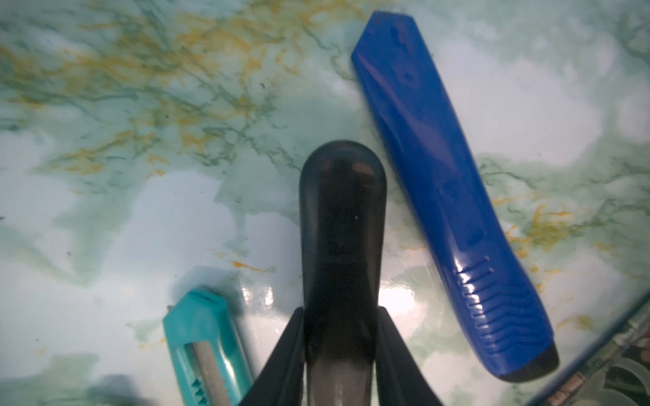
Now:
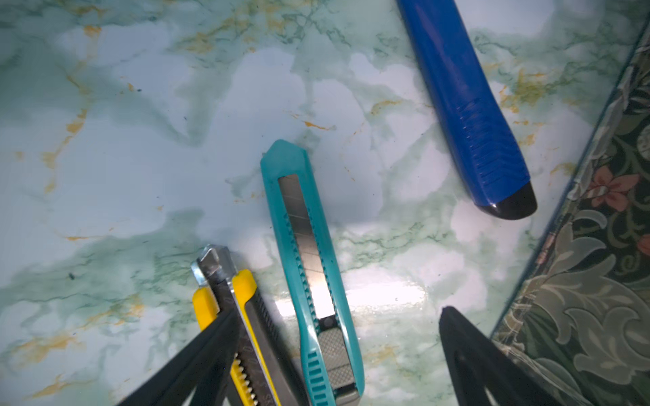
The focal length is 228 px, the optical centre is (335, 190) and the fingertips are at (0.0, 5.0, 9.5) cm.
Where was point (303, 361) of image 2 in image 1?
out of view
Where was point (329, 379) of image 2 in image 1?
out of view
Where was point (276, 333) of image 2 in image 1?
out of view
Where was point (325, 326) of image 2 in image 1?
out of view
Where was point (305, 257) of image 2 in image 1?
out of view
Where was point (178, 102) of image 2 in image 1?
[58, 233]
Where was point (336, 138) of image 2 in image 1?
[275, 281]
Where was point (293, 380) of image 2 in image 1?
out of view
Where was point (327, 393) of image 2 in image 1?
out of view
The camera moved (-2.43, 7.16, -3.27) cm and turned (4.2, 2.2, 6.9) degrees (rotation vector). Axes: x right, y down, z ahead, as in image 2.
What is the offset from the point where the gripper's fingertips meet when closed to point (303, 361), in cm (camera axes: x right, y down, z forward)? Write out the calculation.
Match in image 1: out of view, so can't triangulate
Estimated depth ≈ 12.8 cm
Right of the camera ≈ -1.8 cm
Down from the camera ≈ 9.0 cm
From the fingertips = (right, down, depth) - fingertips = (-1.8, 9.0, 12.8) - (0.0, 5.0, 9.5) = (-1.8, 4.0, 3.3) cm
Between the fingers? no
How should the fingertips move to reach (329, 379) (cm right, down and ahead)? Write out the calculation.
Match in image 1: out of view, so can't triangulate
Estimated depth ≈ 12.7 cm
Right of the camera ≈ -0.3 cm
Down from the camera ≈ 9.9 cm
From the fingertips = (right, down, depth) - fingertips = (-0.3, 9.9, 12.7) - (0.0, 5.0, 9.5) = (-0.3, 4.9, 3.2) cm
Between the fingers? no
